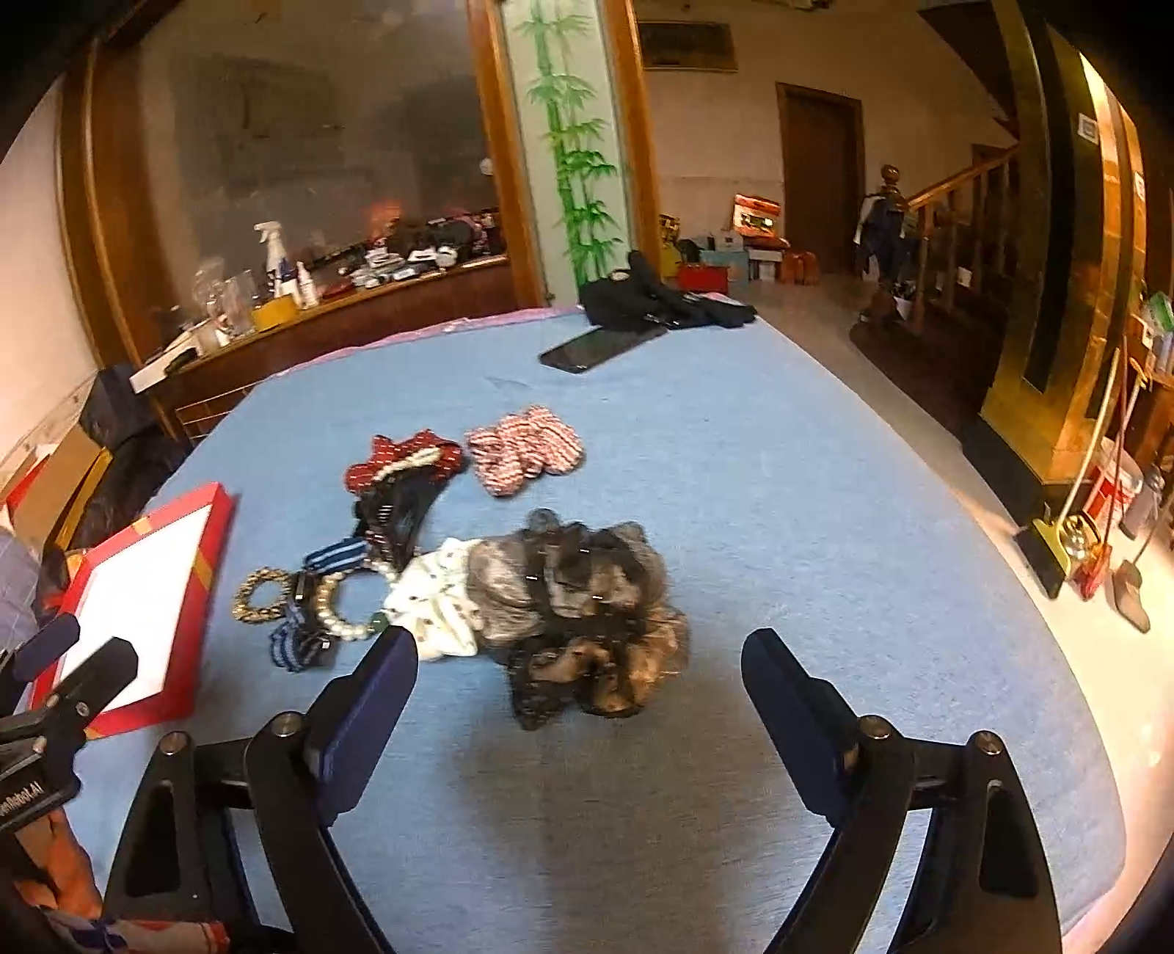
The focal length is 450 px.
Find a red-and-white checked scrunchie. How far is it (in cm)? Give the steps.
Position in the image: (532, 442)
Edges: (475, 468), (572, 429)
Size in the image = sqrt((572 - 475)^2 + (468 - 429)^2) = 105 px
Actual size ≈ 7.9 cm
Depth = focal length * actual size / size in the image = 450 * 7.9 / 105 = 33.9 cm
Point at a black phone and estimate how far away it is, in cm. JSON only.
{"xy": [585, 352], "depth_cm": 51.8}
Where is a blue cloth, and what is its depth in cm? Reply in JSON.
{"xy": [662, 829], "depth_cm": 15.0}
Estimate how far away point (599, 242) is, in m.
0.876
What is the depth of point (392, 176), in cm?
73.7
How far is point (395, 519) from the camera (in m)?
0.283
